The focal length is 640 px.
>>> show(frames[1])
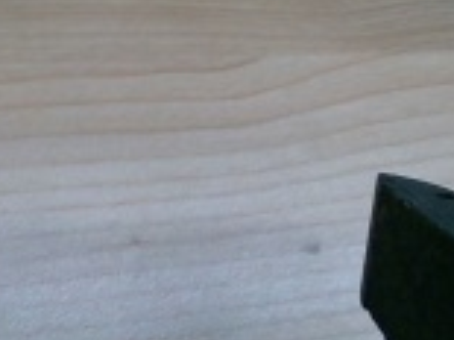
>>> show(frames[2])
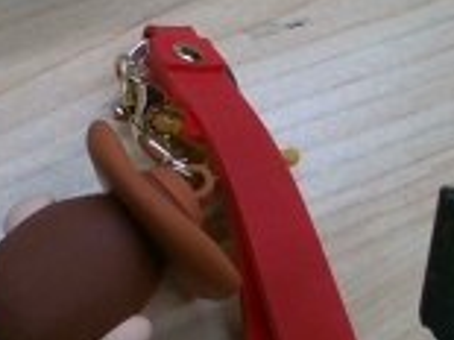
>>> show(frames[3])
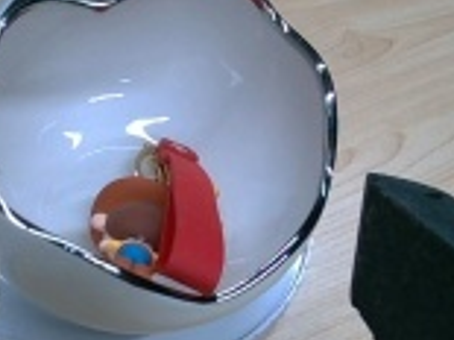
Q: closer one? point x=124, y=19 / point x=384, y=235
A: Point x=384, y=235.
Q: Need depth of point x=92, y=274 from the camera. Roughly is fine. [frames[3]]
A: ~7 in.
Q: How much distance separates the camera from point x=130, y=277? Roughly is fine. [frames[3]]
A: ~7 in.
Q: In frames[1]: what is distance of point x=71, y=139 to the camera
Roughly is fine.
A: ~6 in.
